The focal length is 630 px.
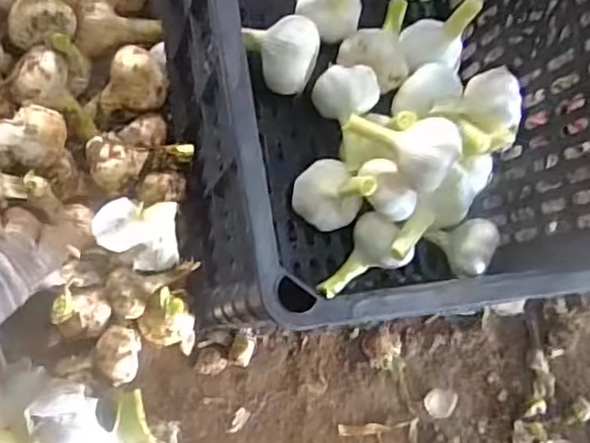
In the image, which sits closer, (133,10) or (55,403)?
(55,403)

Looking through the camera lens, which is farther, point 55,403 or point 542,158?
point 542,158

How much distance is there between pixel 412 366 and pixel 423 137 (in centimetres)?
23.7

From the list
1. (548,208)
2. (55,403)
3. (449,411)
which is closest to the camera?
(55,403)

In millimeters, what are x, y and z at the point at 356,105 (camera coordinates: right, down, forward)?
(49, -98, 568)

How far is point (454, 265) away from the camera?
59.0 cm

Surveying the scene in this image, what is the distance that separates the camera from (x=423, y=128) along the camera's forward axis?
0.51 m

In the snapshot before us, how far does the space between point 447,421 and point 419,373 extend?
0.05 meters

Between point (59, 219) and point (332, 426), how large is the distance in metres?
0.31

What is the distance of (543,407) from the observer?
2.116 feet

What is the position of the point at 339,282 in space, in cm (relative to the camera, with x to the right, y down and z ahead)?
(3.6, 5.6, 57.0)

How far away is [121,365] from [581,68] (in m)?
0.42

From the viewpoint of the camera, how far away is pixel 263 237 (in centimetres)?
35.9

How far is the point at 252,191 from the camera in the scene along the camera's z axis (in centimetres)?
36.0

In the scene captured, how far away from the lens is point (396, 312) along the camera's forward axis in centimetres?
37.5

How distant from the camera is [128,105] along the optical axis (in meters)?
0.55

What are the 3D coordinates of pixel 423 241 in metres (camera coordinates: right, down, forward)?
(0.116, 0.021, 0.617)

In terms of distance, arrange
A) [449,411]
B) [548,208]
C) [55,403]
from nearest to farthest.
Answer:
[55,403], [548,208], [449,411]

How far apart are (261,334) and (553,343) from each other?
0.955 feet

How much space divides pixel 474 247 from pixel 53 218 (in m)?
0.36

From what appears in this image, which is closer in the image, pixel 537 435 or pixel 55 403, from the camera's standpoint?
pixel 55 403

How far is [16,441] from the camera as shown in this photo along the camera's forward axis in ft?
1.56

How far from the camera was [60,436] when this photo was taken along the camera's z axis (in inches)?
18.43
